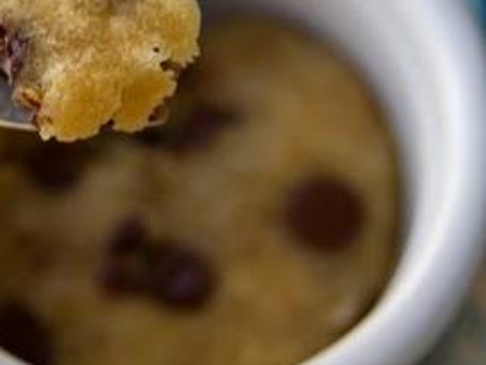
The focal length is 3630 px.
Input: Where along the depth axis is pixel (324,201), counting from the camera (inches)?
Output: It's roughly 20.0 inches from the lens.
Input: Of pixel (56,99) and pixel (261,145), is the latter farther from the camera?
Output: yes
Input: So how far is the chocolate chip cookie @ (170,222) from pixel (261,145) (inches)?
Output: That's roughly 0.7 inches.
